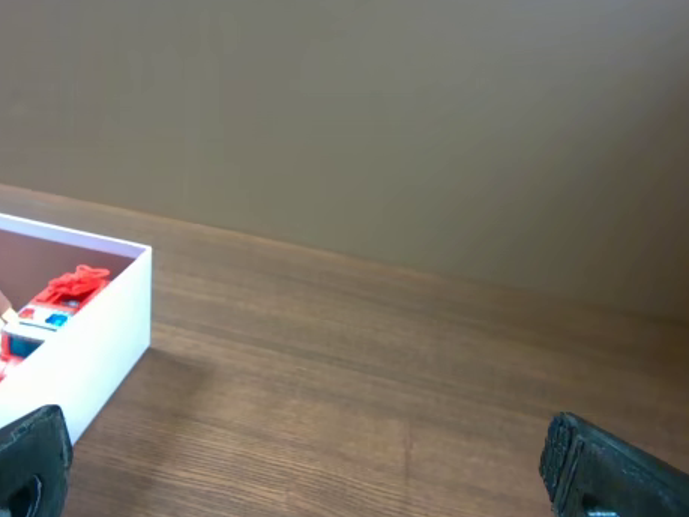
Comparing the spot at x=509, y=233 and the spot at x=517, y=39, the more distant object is the spot at x=509, y=233.
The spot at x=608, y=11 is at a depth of 0.50 meters.
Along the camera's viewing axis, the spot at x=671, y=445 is 0.42 meters out.
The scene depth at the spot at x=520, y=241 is 0.61 meters.
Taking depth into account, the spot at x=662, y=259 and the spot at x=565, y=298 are 0.12 meters apart.
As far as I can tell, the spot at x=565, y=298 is 0.64 meters from the camera.
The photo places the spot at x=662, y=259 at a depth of 0.60 meters.
